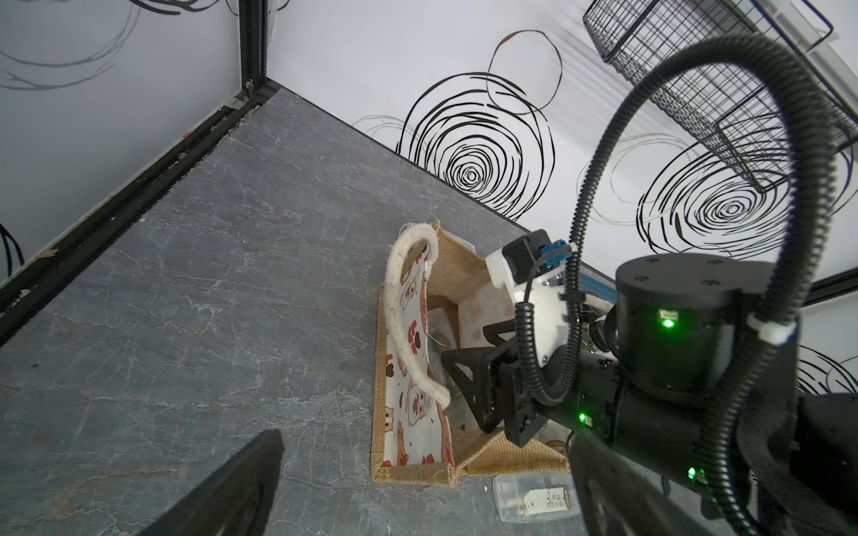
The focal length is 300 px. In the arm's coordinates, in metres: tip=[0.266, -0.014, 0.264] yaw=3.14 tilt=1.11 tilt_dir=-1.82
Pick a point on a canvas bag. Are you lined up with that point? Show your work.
Canvas bag: at (421, 453)
Where the gripper would land if it went straight down: (306, 468)
Offset right in the picture ~ 0.079 m
Offset up in the picture ~ 0.009 m
Picture right, in the arm's axes = (cos(yaw), sin(yaw)) = (cos(3.14), sin(3.14)) = (-1.000, 0.002)
Picture up, in the arm's axes = (-sin(yaw), cos(yaw)) = (-0.002, -1.000)
Move = offset right * picture right + offset up * picture up = 0.079 * (-1.000, 0.002) + 0.009 * (-0.002, -1.000) = (-0.079, -0.009) m
Target = tip + move = (0.266, -0.014) + (-0.079, -0.009) = (0.187, -0.023) m
Length of the move = sqrt((-0.079)**2 + (-0.009)**2) = 0.080 m
Lined up (within 0.02 m)? 0.080 >= 0.02, so no
